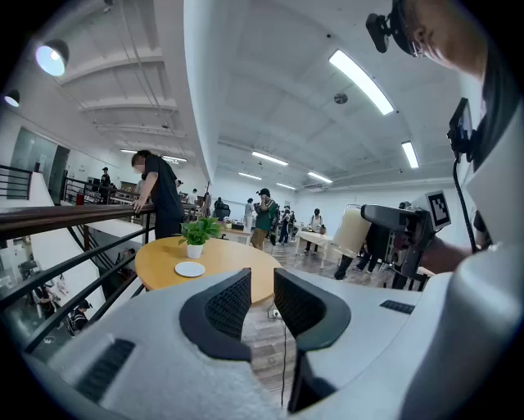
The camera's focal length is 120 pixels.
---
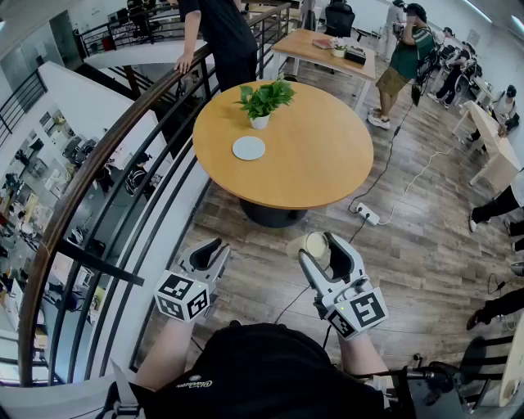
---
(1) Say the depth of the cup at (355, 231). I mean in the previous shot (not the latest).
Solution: 19 centimeters
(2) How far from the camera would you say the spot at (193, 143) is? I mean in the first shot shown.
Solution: 195 centimeters
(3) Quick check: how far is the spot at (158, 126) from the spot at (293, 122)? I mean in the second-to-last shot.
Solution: 445 centimeters
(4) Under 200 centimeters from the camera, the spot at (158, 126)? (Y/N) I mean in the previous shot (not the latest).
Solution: N
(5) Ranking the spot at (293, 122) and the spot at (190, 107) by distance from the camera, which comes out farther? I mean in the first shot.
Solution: the spot at (293, 122)
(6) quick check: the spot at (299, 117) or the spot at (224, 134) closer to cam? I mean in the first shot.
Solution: the spot at (299, 117)
